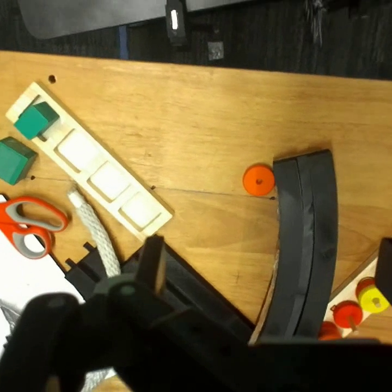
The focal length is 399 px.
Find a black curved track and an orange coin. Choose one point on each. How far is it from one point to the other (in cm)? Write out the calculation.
Black curved track: at (305, 217), depth ≈ 45.5 cm
Orange coin: at (258, 179), depth ≈ 47.2 cm
Gap across the image ≈ 6.7 cm
Depth gap = 47.2 − 45.5 = 1.7 cm
Distance = √(gap across the image² + depth gap²) = √(6.7² + 1.7²) = 6.9 cm
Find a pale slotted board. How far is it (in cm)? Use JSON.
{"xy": [109, 182], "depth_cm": 48.3}
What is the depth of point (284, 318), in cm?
49.3
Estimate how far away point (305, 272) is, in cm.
47.3
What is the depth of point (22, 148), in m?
0.46
